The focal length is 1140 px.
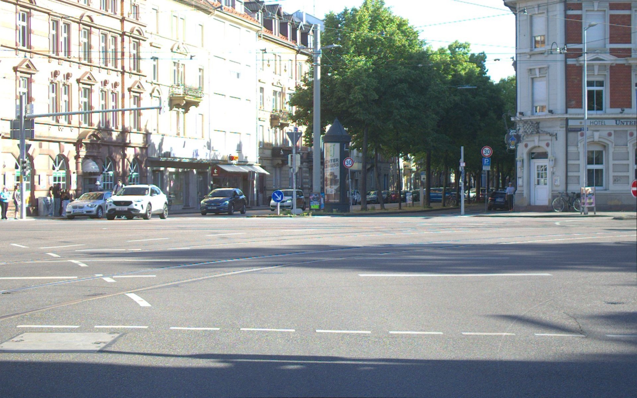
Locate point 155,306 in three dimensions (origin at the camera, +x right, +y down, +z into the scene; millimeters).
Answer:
(-1797, 1243, 12695)

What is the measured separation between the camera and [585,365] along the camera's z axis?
9.32 metres

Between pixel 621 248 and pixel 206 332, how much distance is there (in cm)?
1438

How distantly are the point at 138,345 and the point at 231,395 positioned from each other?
2095mm

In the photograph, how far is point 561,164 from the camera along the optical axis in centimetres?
5764

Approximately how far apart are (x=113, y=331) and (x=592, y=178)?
162 ft

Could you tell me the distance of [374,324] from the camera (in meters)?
11.5

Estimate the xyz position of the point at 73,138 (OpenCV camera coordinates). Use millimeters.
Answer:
(-14054, -3242, 65722)

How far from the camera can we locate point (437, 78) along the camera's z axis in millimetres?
69417

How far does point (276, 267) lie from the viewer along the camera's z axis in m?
18.2

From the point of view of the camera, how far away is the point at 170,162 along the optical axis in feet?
258

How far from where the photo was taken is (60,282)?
15699 millimetres

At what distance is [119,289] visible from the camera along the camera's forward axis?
48.5 ft

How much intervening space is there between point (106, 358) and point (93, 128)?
199ft

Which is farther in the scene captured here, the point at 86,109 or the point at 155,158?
the point at 155,158

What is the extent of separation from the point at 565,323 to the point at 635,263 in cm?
817

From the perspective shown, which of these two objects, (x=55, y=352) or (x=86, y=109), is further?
(x=86, y=109)

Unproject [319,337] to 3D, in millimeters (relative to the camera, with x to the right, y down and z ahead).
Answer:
(33, 1308, 10475)

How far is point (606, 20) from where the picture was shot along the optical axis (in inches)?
2269

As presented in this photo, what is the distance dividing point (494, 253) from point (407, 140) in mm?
58397

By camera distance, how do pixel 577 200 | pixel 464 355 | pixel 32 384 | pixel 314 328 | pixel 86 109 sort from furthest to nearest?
pixel 86 109
pixel 577 200
pixel 314 328
pixel 464 355
pixel 32 384

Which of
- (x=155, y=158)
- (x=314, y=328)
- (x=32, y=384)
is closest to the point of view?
(x=32, y=384)
